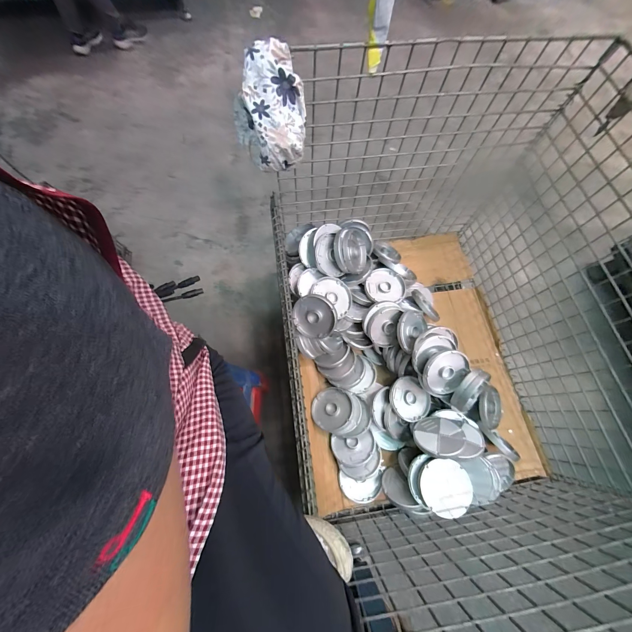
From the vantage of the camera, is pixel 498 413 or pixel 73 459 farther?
pixel 498 413

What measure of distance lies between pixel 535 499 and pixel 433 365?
0.45m

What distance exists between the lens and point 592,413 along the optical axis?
29.24 inches

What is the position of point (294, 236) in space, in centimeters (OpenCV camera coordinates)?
(-8.0, -29.7, 101.0)

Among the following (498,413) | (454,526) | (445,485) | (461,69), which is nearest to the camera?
(461,69)

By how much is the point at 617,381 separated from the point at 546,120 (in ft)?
2.35

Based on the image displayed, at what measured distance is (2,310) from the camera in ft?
0.25

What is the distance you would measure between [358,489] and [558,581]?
0.51m

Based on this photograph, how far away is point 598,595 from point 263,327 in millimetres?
1084

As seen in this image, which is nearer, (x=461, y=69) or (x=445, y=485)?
(x=461, y=69)

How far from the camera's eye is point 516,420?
0.95 m

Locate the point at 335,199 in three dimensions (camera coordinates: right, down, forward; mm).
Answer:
(63, -384, 895)

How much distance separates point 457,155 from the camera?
822mm

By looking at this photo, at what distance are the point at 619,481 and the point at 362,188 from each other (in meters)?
1.06

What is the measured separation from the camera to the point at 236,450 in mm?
320

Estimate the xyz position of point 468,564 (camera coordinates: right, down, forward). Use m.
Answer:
(0.287, 0.469, 0.513)

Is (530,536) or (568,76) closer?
(530,536)

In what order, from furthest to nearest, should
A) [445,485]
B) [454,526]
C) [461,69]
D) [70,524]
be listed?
[445,485] > [454,526] > [461,69] > [70,524]

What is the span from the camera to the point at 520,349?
954 millimetres

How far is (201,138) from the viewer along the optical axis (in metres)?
1.58

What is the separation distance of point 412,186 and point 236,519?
38.80 inches

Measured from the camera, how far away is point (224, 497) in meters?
0.30

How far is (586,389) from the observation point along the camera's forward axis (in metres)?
0.75
